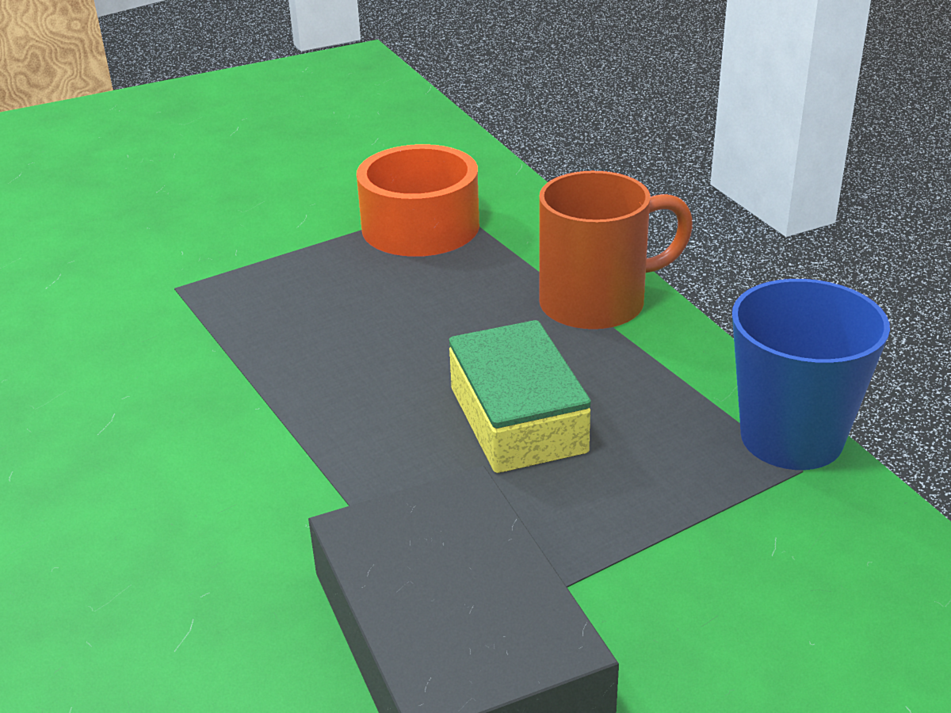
> I'd like the distance from the camera to the sponge at (519, 396).
A: 315 mm
B: 691 mm
B
> How big is the depth gap between the mug at (600, 252) and the cup at (800, 391)?
A: 76 mm
B: 132 mm
B
> What distance is pixel (315, 463) from the camera at?
A: 316 mm
B: 709 mm
C: 473 mm
B
> What is the Euclidean distance between the mug at (600, 252) and the cup at (800, 391)?
A: 183 mm
B: 88 mm
C: 42 mm
D: 382 mm
A
> Camera-wise, pixel (434, 519) or pixel (51, 146), which is closer?
A: pixel (434, 519)
B: pixel (51, 146)
A
> From the camera, how far is pixel (684, 657)?
A: 81 mm
B: 583 mm
C: 302 mm
D: 157 mm
B
> Pixel (556, 409) or pixel (655, 303), which one's closer?
A: pixel (655, 303)
B: pixel (556, 409)
B
